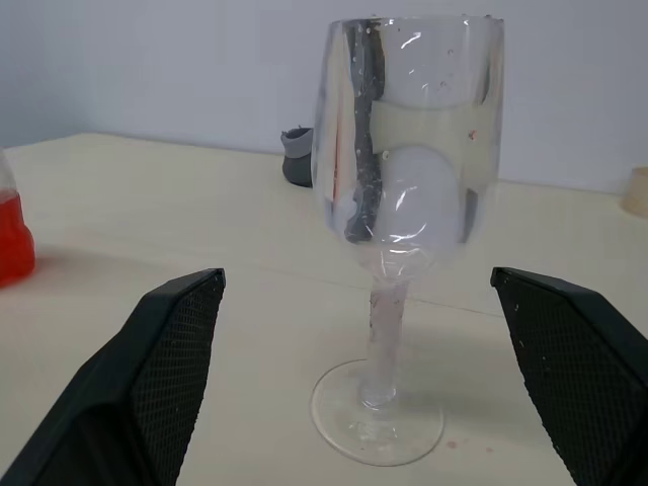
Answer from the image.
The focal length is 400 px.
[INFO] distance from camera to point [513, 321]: 0.093 meters
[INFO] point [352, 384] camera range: 0.236 meters
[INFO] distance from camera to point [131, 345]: 0.063 meters
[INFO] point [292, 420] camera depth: 0.212 meters
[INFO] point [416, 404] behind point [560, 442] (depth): 0.147 meters
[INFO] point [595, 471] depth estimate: 0.066 meters
